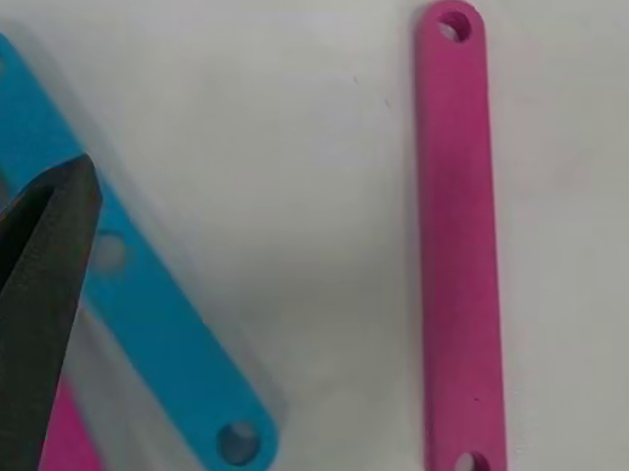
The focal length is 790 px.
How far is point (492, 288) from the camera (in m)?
0.195
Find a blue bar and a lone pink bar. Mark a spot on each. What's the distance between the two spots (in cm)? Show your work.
Blue bar: pixel (115, 264), depth ≈ 17.4 cm
Lone pink bar: pixel (459, 253), depth ≈ 19.4 cm
Offset across the image ≈ 7.9 cm
Depth offset = 19.4 - 17.4 = 2.0 cm
Straight-line distance = √(offset across the image² + depth offset²) = √(7.9² + 2.0²) = 8.1 cm
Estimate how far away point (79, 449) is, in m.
0.158
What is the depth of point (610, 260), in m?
0.214
